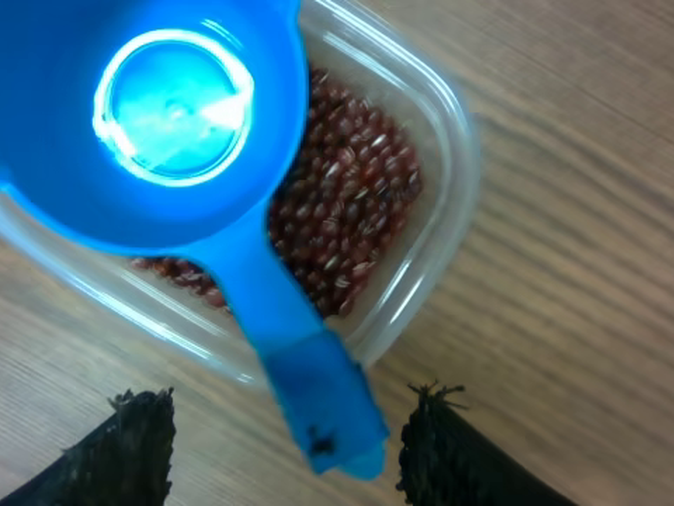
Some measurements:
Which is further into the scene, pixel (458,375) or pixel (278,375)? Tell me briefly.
Checking pixel (458,375) against pixel (278,375), the farther from the camera turns out to be pixel (458,375).
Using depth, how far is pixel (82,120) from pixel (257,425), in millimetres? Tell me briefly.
The straight-line distance between pixel (82,120) and pixel (257,425) is 157 mm.
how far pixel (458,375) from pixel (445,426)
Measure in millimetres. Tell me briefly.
Pixel (458,375) and pixel (445,426) sit about 143 mm from each other.
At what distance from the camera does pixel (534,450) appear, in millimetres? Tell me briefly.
Seen from the camera, pixel (534,450) lies at a depth of 220 mm.
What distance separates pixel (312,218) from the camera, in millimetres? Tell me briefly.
From where the picture was taken, pixel (312,218) is about 163 mm away.
